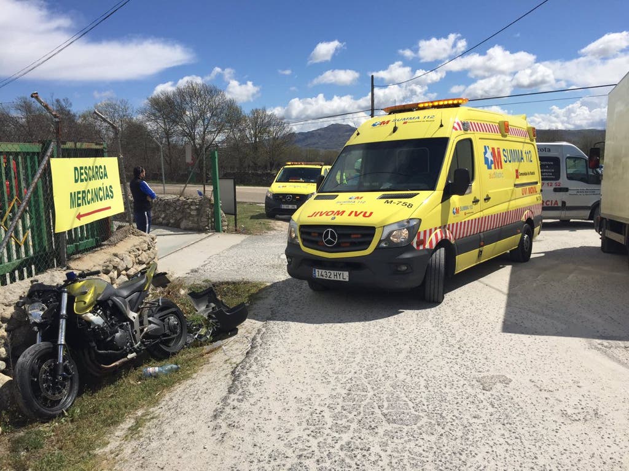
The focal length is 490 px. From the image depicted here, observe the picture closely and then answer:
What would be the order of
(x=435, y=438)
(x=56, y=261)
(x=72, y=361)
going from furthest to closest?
(x=56, y=261) → (x=72, y=361) → (x=435, y=438)

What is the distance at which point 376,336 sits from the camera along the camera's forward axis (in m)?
5.16

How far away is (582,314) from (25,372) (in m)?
5.78

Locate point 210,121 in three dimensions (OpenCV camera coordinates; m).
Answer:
(-10.69, -11.83, 50.12)

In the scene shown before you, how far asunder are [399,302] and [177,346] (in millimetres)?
2865

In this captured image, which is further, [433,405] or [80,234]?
[80,234]

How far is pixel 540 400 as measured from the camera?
371 cm

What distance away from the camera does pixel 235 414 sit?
3672mm

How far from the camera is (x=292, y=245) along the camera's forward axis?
20.8 ft

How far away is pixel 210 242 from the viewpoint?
11.5 metres

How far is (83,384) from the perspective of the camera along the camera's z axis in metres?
4.47

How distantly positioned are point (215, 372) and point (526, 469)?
2.71 m

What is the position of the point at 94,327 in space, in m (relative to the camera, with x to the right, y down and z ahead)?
(-1.83, 0.77, 4.05)

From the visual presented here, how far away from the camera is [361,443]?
3.19 metres

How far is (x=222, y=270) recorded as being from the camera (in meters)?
8.41

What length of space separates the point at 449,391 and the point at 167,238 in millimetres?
9476

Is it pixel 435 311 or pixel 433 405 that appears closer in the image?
pixel 433 405

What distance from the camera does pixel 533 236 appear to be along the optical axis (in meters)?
9.21

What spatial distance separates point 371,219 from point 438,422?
2.75m

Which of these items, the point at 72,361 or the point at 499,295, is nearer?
the point at 72,361

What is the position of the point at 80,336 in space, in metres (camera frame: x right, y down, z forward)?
(-2.00, 0.87, 4.14)

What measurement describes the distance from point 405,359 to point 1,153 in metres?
4.41

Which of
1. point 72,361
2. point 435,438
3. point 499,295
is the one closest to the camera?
point 435,438
